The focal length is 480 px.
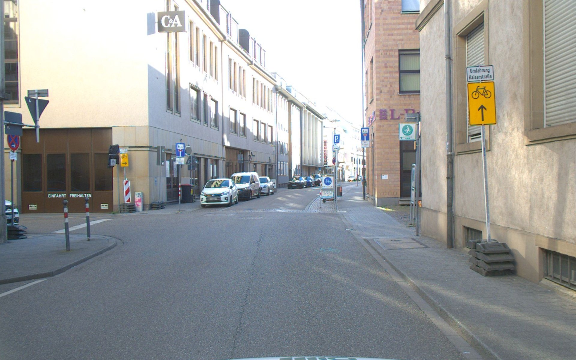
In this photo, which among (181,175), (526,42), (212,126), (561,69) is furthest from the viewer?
(212,126)

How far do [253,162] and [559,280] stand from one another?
43.1 meters

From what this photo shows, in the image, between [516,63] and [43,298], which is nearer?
[43,298]

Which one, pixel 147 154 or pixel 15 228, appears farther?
pixel 147 154

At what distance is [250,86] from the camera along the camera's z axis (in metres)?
48.3

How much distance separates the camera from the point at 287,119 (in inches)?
2576

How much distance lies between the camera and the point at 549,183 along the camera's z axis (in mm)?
6246

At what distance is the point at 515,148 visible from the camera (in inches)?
282

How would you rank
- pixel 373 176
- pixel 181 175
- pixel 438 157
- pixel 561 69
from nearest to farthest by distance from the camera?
1. pixel 561 69
2. pixel 438 157
3. pixel 373 176
4. pixel 181 175

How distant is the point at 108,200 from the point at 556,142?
22.3 metres

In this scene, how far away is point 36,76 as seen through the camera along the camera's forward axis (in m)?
24.1

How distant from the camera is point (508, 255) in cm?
703

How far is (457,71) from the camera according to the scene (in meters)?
9.50

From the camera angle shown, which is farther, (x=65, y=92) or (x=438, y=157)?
(x=65, y=92)

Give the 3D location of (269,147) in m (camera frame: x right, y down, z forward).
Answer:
(-2.69, -3.23, 55.32)

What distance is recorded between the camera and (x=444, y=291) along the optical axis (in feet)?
20.5

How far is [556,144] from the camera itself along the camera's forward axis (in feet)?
19.9

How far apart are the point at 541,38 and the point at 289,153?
61.8m

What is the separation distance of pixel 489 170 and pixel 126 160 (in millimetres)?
19340

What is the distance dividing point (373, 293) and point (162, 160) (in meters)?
19.7

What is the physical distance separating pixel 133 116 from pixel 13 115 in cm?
1104

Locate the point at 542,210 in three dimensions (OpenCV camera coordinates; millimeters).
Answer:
(3317, 423, 6433)

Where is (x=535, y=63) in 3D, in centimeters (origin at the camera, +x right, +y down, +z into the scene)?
(335, -150, 668)
